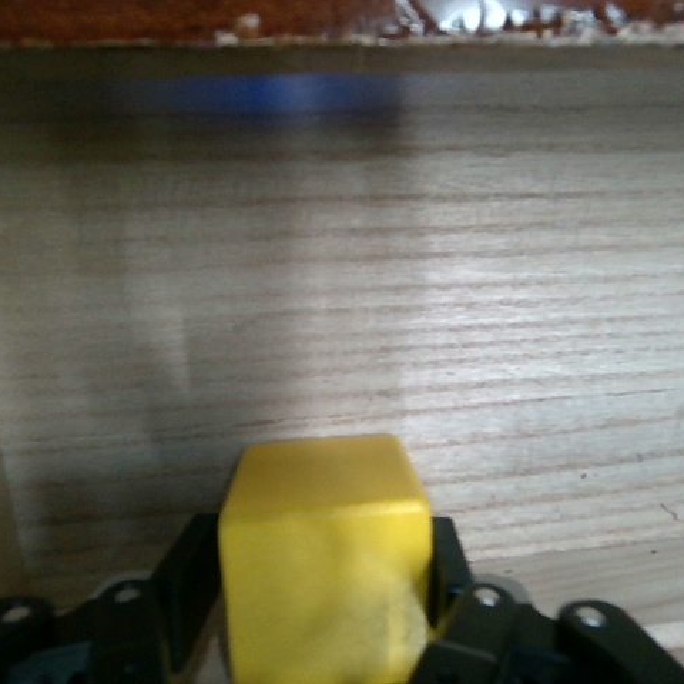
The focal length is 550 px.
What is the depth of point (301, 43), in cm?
7.9
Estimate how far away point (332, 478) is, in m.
0.145
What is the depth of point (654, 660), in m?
0.093
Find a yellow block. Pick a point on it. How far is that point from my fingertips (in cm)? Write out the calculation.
Where the fingertips would meet: pixel (327, 545), depth: about 16.4 cm
Yellow block: pixel (327, 537), depth: about 12.8 cm
Forward = object depth - fingertip depth = 12.8 - 16.4 = -3.6 cm
Right of the fingertips: about 0.2 cm
Down from the fingertips: about -1.5 cm
Distance = sqrt(forward^2 + right^2 + down^2) = sqrt((-3.6)^2 + 0.2^2 + (-1.5)^2) = 3.9 cm
